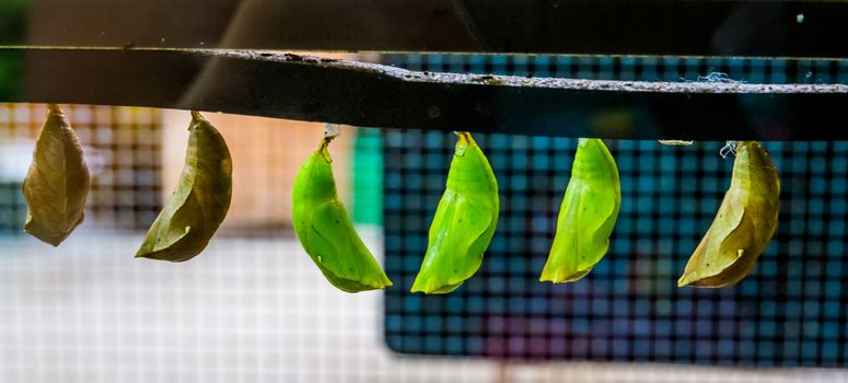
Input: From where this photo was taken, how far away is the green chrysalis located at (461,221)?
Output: approx. 12.2 inches
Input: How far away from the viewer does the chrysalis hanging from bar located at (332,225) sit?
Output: approx. 12.3 inches
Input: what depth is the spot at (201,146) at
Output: approx. 12.1 inches
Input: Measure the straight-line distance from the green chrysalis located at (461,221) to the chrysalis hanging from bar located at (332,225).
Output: approx. 1.2 inches
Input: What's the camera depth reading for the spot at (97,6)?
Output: approx. 10.9 inches
